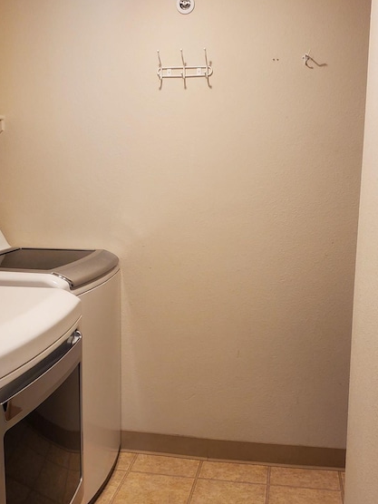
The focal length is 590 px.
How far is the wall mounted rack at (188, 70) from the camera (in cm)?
254.1
